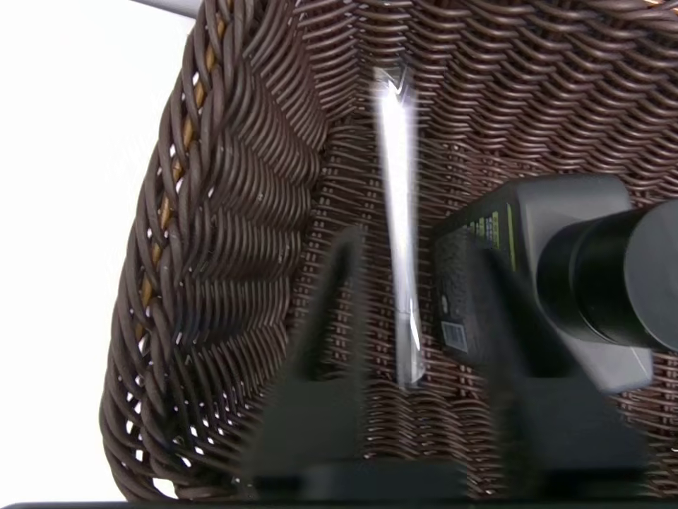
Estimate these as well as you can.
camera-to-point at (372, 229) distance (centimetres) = 22.7
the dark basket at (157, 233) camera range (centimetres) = 13.3
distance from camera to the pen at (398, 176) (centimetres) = 22.9
